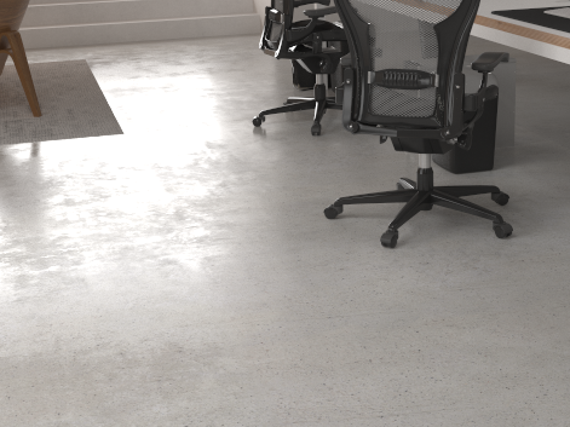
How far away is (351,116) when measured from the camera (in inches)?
161

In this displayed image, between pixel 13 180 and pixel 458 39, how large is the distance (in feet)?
7.95

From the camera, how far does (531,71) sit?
25.0ft

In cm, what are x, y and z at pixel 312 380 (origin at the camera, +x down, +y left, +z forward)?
(47, -8, 300)

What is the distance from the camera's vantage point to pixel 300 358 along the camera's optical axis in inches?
124

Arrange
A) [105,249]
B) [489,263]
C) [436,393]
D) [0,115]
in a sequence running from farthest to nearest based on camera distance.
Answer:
[0,115]
[105,249]
[489,263]
[436,393]

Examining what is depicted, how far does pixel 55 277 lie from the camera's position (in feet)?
12.9

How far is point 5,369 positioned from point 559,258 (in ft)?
6.45

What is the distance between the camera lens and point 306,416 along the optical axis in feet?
9.18

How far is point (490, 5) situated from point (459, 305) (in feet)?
6.41

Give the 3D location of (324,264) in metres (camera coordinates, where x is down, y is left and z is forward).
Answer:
(0.19, -0.15, 3.92)

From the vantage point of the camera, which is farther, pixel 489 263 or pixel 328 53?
pixel 328 53

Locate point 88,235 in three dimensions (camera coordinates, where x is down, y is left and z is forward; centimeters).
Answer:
(9, 79, 438)

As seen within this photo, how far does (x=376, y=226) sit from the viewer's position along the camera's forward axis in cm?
432

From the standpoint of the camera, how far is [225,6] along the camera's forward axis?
1035cm

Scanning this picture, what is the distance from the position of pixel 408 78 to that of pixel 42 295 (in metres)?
1.53

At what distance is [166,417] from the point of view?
2.83 metres

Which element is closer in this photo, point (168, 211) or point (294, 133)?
point (168, 211)

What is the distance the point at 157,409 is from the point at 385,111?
5.73 ft

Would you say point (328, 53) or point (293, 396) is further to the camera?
point (328, 53)

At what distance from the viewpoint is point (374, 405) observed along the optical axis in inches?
112

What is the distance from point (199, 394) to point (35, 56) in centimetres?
683

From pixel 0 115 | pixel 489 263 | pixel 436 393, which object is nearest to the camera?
pixel 436 393
